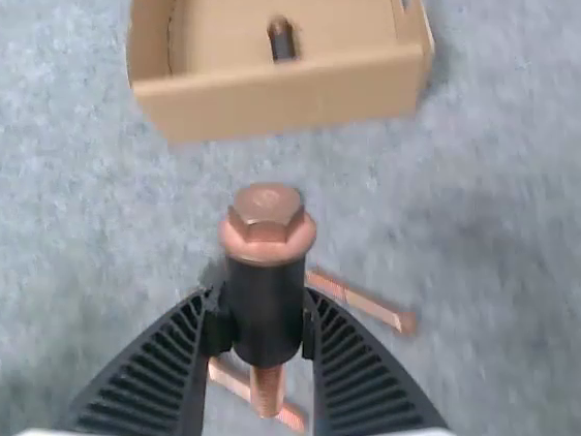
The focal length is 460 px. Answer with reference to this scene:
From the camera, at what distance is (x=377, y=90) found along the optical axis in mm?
310

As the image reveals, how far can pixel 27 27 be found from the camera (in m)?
0.430

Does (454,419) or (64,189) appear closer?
(454,419)

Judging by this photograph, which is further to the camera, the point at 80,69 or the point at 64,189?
the point at 80,69

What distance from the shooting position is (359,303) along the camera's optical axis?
0.293 metres

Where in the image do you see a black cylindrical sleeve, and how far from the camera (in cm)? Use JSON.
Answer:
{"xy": [264, 283], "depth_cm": 10.8}

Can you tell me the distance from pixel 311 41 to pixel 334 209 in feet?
0.481

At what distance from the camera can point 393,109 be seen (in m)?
0.332

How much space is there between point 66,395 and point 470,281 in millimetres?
270

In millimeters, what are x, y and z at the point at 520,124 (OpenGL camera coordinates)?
(162, 66, -329)

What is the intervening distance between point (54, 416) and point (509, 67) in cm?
39.7

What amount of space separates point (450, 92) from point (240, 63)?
16.5cm

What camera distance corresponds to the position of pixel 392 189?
1.063 ft

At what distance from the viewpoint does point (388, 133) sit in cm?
34.0

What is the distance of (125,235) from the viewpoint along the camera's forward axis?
0.339 m

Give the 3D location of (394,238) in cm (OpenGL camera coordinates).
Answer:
(7.0, -1.4, -31.1)

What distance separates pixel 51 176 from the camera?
36.7cm
